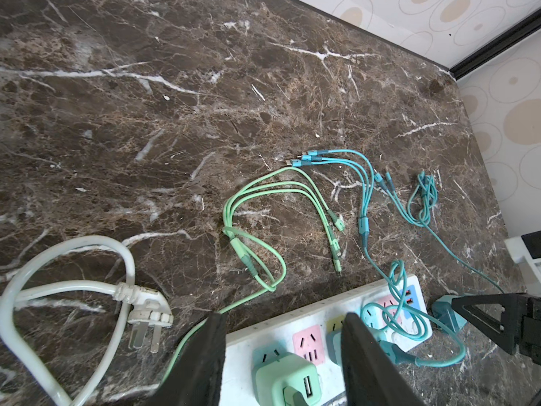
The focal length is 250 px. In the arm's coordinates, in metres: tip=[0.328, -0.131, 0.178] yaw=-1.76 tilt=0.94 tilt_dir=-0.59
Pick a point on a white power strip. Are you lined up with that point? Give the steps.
White power strip: at (253, 342)
Going straight down, the gripper lands at: (198, 304)
Offset right in the picture ≈ 0.045 m
Offset up in the picture ≈ -0.029 m
Picture right, in the arm's axes = (cos(yaw), sin(yaw)) = (cos(-1.76), sin(-1.76)) = (-0.188, -0.982)
Picture up, in the arm's axes = (-sin(yaw), cos(yaw)) = (0.982, -0.188)
Move = offset right * picture right + offset up * picture up = 0.045 * (-0.188, -0.982) + (-0.029) * (0.982, -0.188) = (-0.037, -0.039) m
Target = tip + move = (0.328, -0.131) + (-0.037, -0.039) = (0.291, -0.170) m
Length of the move = sqrt((-0.037)^2 + (-0.039)^2) = 0.054 m
Lined up (within 0.02 m)? 0.054 >= 0.02, so no
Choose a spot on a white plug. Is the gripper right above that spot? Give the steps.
White plug: at (150, 313)
Going straight down, the gripper lands at: (198, 304)
Offset right in the picture ≈ -0.041 m
Offset up in the picture ≈ -0.004 m
Picture right, in the arm's axes = (cos(yaw), sin(yaw)) = (cos(-1.76), sin(-1.76)) = (-0.188, -0.982)
Picture up, in the arm's axes = (-sin(yaw), cos(yaw)) = (0.982, -0.188)
Move = offset right * picture right + offset up * picture up = -0.041 * (-0.188, -0.982) + (-0.004) * (0.982, -0.188) = (0.004, 0.041) m
Target = tip + move = (0.328, -0.131) + (0.004, 0.041) = (0.332, -0.090) m
Length of the move = sqrt(0.004^2 + 0.041^2) = 0.041 m
Lined up (within 0.02 m)? 0.041 >= 0.02, so no
